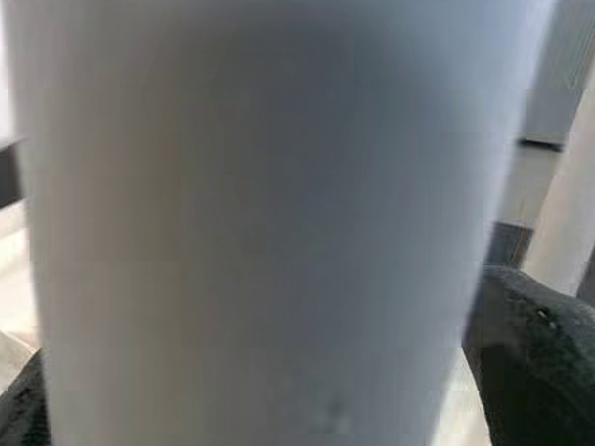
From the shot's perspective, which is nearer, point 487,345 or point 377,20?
point 377,20

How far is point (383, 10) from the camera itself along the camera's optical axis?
0.154 ft

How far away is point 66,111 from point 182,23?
17mm

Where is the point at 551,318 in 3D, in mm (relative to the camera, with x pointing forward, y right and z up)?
(70, 32, -12)

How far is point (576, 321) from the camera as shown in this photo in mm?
68

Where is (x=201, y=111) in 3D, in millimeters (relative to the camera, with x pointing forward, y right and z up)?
(47, -8, 10)

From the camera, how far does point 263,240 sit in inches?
1.92

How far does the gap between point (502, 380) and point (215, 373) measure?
0.043m

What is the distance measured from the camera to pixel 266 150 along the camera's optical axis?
0.156 feet

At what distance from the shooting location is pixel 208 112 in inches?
1.85

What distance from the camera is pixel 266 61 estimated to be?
4.6cm

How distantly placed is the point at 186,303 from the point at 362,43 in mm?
28

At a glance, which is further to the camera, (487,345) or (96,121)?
(487,345)

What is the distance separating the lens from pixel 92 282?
0.179 feet

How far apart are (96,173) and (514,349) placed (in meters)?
0.056

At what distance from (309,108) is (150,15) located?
0.051 feet

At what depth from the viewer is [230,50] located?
4.6cm

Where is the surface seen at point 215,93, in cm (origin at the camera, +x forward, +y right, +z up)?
(4.7, -0.7, 1.1)

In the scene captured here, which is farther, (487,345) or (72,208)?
(487,345)

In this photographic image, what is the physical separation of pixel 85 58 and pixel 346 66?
0.082 ft

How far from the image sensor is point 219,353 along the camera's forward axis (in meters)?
0.052
